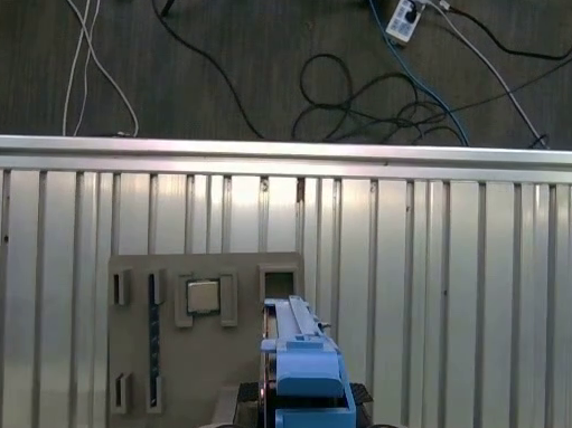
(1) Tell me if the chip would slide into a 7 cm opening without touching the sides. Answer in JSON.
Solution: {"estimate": true}
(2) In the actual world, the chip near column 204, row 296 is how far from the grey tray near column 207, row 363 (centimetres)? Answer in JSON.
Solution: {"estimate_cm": 7.3}
